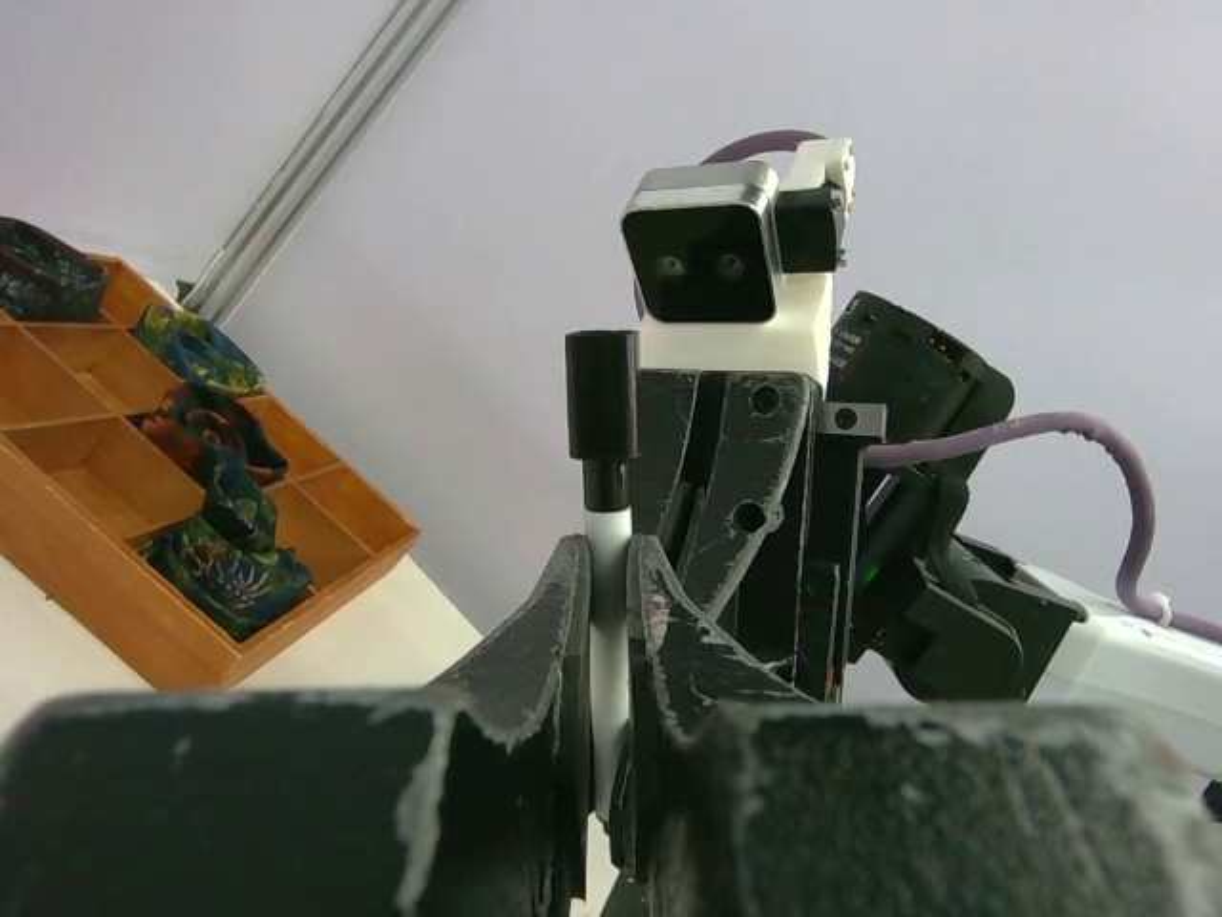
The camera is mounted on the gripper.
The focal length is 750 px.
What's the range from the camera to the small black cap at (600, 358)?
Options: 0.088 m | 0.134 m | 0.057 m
0.134 m
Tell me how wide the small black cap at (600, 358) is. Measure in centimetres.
1.2 cm
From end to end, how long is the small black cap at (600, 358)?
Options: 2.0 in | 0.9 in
0.9 in
